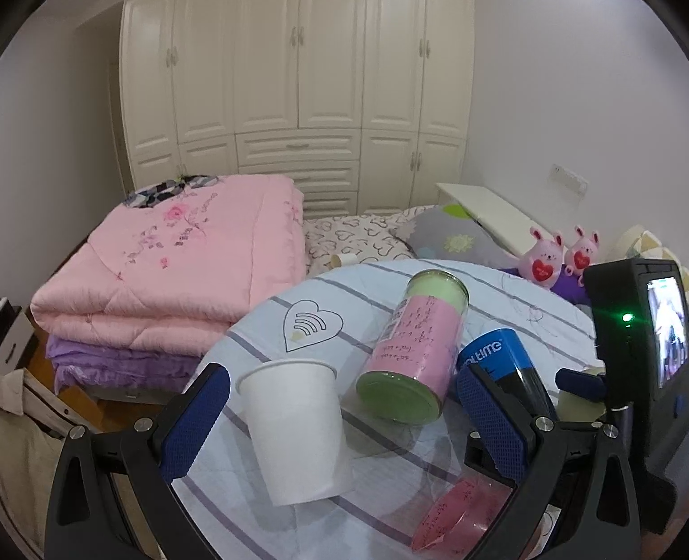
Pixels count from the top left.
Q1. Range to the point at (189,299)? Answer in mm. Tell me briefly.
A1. Around 558 millimeters.

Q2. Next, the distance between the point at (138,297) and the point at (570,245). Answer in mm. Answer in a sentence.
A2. They're about 1628 millimeters apart.

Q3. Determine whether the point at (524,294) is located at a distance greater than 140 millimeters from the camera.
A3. yes

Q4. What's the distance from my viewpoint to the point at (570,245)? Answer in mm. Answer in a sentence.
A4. The camera is 963 millimeters from the point at (570,245).

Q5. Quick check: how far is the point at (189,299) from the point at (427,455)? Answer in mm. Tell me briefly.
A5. ~575 millimeters

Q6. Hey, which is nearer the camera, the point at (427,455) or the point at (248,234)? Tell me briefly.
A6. The point at (427,455), by the look of it.

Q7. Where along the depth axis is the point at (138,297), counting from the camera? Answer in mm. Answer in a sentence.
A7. It's roughly 530 millimeters from the lens.

